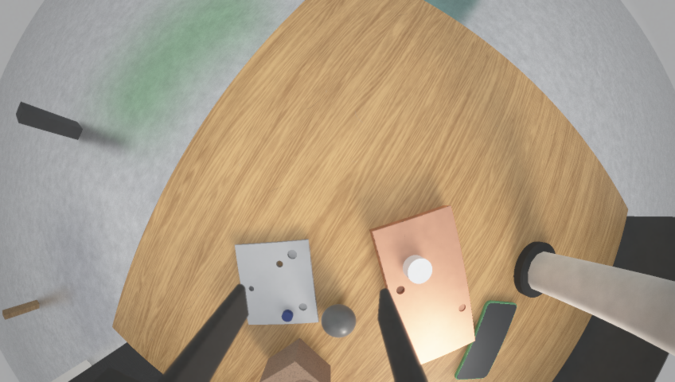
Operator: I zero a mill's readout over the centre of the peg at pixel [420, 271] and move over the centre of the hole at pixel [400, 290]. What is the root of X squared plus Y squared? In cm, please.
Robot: 3.3
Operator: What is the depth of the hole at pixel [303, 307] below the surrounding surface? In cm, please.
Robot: 0.5
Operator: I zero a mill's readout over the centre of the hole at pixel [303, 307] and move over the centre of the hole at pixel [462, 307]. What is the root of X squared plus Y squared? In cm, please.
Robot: 21.0
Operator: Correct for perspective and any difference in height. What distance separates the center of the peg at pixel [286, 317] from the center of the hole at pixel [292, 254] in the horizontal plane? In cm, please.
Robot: 8.1
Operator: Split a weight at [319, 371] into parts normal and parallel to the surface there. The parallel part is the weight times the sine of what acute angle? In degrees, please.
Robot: 90
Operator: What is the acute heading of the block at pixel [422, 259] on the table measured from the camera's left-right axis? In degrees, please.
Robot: 74
